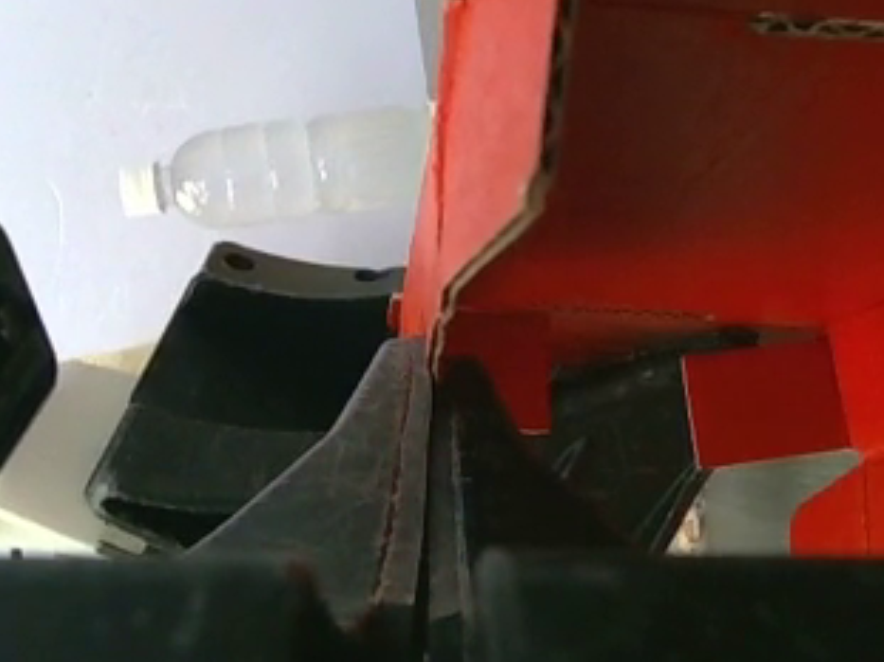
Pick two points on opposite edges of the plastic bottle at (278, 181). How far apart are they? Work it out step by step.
True size ≈ 5.9 cm
Edge pixels: (272, 123), (283, 219)
Apparent size = √((283 - 272)² + (219 - 123)²) = 97 px
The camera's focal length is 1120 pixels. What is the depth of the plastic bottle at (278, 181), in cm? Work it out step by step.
Depth = focal length × true size / apparent size = 1120 × 5.9 / 97 = 68.1 cm
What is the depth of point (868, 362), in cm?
17.6
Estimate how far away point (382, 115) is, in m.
0.693
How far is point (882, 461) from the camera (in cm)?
17.6
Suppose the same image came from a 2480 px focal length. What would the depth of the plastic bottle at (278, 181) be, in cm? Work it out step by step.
Depth = focal length × true size / apparent size = 2480 × 5.9 / 97 = 150.8 cm
